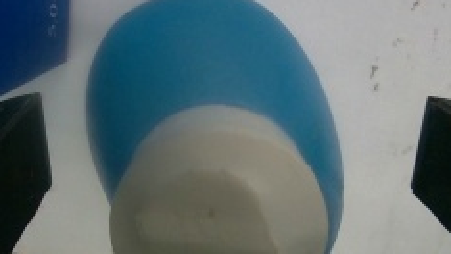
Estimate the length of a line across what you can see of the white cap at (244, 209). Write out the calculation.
Real span ≈ 3.1 cm
Edges: (112, 209), (327, 209)
Span in pixels = 327 − 112 = 215 px
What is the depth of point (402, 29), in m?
0.238
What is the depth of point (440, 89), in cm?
24.5
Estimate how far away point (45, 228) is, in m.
0.279
